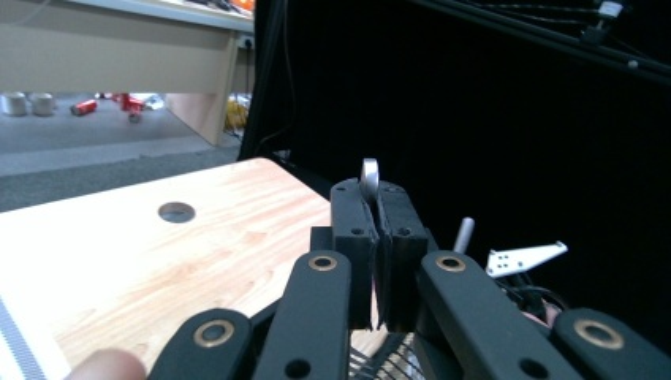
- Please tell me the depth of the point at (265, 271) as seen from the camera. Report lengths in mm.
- 449 millimeters from the camera.
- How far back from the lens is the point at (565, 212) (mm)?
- Around 1067 millimeters.
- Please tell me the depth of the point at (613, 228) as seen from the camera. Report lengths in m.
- Its depth is about 1.009 meters.
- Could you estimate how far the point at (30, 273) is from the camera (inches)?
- I'd estimate 13.7 inches.
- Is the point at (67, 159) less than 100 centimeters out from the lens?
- no
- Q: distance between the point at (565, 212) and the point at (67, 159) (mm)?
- approx 2037 millimeters
